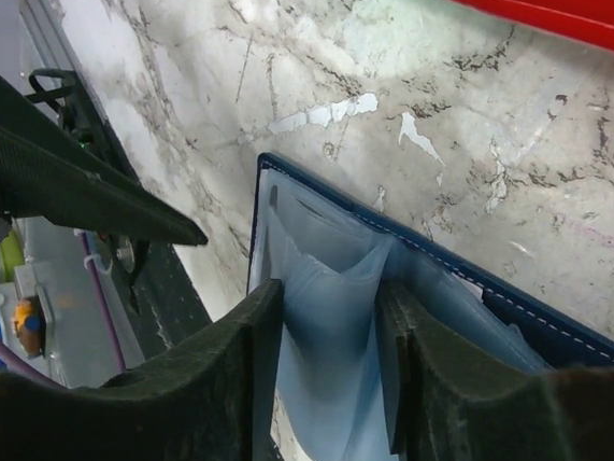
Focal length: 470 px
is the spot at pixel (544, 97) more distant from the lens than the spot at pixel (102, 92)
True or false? False
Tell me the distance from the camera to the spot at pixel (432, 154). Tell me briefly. Depth: 13.2 centimeters.
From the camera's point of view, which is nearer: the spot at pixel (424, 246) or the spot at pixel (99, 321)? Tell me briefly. Looks like the spot at pixel (424, 246).
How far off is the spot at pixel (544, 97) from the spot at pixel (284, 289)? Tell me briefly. Roughly 9.2 centimeters in a straight line.
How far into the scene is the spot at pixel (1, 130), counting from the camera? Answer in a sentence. The camera is 14.4 centimeters from the spot at pixel (1, 130).
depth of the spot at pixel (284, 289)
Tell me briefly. Roughly 15.0 centimeters.
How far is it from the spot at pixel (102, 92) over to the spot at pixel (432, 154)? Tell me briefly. Roughly 31.8 centimeters in a straight line.
